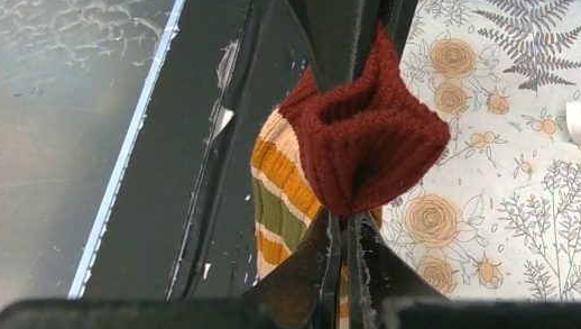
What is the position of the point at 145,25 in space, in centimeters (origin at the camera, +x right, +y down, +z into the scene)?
(-12.6, -12.3, 44.1)

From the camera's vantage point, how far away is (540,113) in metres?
0.374

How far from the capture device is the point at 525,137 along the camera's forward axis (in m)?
0.368

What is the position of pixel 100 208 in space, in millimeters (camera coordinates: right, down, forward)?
(-139, 32, 379)

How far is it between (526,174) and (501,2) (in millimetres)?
168

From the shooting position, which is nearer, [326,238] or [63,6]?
[326,238]

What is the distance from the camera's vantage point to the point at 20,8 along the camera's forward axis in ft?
1.519

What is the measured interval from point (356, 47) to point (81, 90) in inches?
13.87

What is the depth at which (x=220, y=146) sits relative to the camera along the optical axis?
38.9 cm

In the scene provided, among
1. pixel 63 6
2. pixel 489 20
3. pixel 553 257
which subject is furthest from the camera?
pixel 63 6

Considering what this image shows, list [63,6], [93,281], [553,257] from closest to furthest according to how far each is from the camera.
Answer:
[553,257] → [93,281] → [63,6]

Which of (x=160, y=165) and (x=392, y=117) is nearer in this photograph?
(x=392, y=117)

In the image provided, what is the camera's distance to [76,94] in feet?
1.379

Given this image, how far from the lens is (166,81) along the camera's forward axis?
0.416 meters

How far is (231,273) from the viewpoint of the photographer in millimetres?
351

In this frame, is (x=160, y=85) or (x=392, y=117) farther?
(x=160, y=85)

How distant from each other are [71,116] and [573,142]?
40.5cm

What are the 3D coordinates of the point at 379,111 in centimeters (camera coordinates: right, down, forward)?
(2.1, -1.3, 11.4)

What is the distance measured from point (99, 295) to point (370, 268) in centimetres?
30.7

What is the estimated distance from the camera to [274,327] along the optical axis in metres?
0.041

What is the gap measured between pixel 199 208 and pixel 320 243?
0.273m

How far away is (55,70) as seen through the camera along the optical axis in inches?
17.00

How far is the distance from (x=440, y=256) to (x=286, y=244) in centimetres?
19.7
